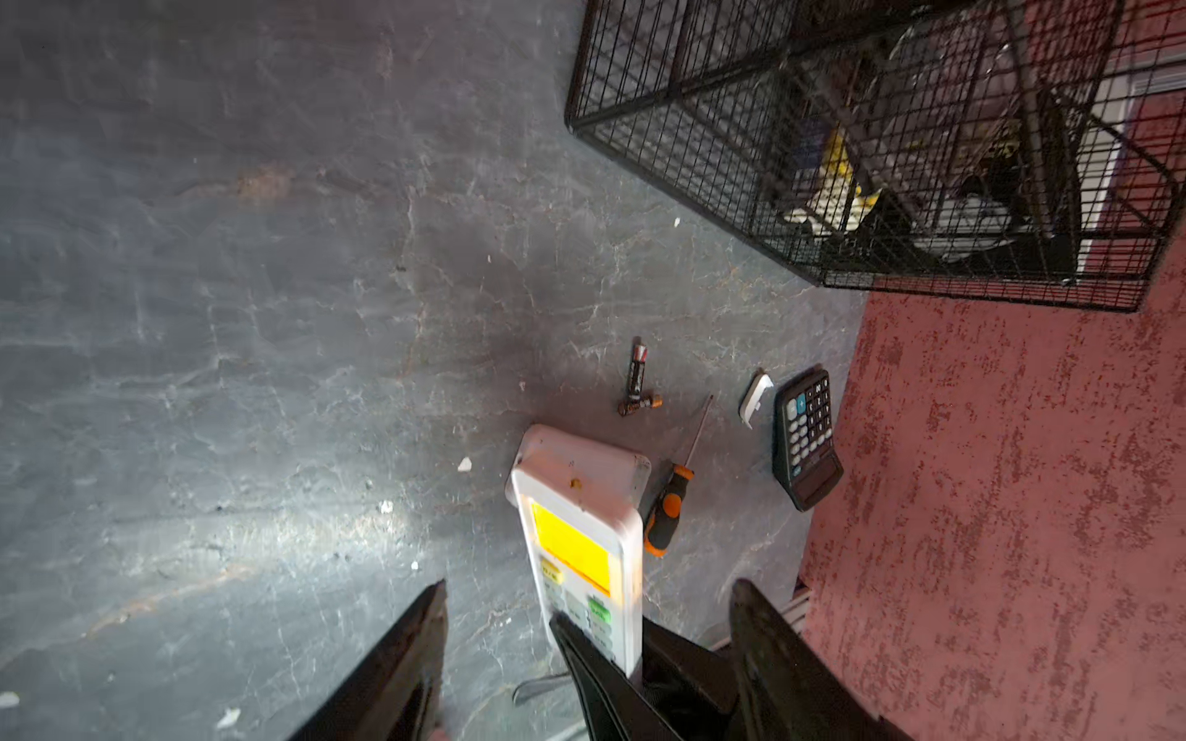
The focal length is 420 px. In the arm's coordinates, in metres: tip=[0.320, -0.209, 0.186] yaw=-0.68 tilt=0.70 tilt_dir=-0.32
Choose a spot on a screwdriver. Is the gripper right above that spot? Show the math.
Screwdriver: pixel (664, 510)
Going straight down, the gripper lands at: (382, 404)
Gap right in the picture ≈ 0.220 m
Gap up in the picture ≈ -0.137 m
Picture right, in the arm's axes = (cos(yaw), sin(yaw)) = (cos(-0.68), sin(-0.68)) = (0.778, -0.629)
Picture up, in the arm's axes = (-sin(yaw), cos(yaw)) = (0.629, 0.778)
Move = gap right × picture right + gap up × picture up = 0.220 × (0.778, -0.629) + (-0.137) × (0.629, 0.778) = (0.085, -0.245) m
New position = tip + move = (0.320, -0.209) + (0.085, -0.245) = (0.405, -0.454) m
Length of the move = √(0.085² + (-0.245)²) = 0.259 m
Lined up (within 0.02 m)? 0.259 ≥ 0.02, so no
